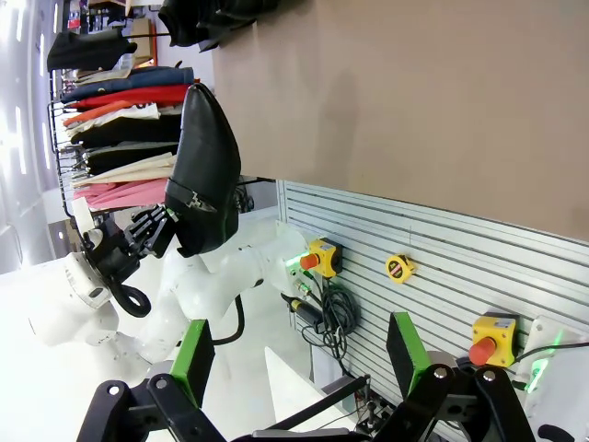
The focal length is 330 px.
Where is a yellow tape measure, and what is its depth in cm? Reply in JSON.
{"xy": [399, 267], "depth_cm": 68.1}
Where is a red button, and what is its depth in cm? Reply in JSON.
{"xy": [481, 352], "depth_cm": 45.1}
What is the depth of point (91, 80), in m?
1.40
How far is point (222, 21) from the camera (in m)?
0.57
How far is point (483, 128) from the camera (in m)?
0.35
